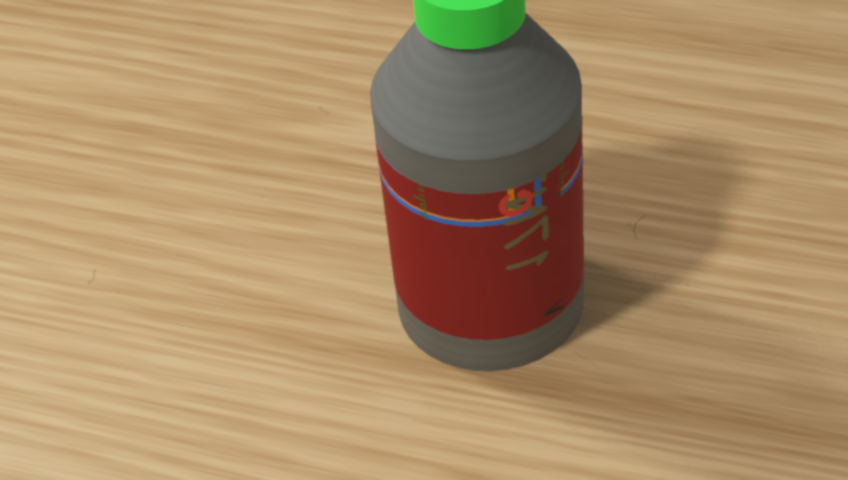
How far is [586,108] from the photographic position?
590 mm

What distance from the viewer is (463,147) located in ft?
1.461

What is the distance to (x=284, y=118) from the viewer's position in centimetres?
59.9

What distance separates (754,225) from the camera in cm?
54.4

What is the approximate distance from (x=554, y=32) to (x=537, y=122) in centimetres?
18.1

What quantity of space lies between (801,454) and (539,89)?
0.133 meters

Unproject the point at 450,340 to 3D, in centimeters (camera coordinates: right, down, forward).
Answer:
(0.8, 3.1, 50.3)

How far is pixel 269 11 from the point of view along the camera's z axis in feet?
2.111

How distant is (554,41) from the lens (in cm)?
46.4

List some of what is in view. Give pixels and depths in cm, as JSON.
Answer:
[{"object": "bottle", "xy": [482, 183], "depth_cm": 45.2}]

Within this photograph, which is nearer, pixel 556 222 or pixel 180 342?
pixel 556 222

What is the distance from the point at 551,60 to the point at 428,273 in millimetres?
75

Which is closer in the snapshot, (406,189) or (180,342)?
(406,189)

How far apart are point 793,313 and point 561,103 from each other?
0.384 ft

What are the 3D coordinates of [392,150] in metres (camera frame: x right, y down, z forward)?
(-0.009, -0.025, 0.459)

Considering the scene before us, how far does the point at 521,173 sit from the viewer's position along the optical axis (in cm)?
45.3

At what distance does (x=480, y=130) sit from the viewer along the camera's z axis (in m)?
0.444

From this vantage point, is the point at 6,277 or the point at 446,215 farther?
the point at 6,277
